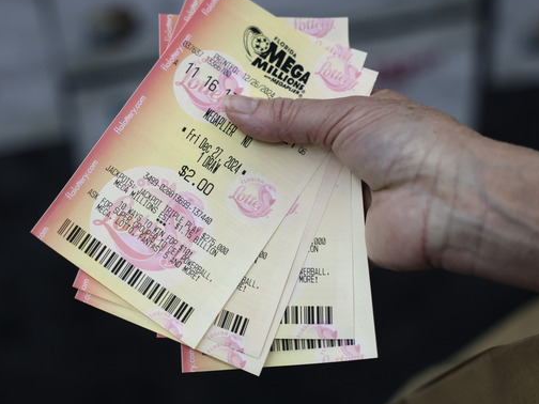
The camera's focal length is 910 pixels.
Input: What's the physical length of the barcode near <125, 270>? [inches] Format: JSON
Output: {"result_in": 2.5}
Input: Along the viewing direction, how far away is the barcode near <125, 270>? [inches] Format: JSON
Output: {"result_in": 14.4}
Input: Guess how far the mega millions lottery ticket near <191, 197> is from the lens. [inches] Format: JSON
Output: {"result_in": 14.5}
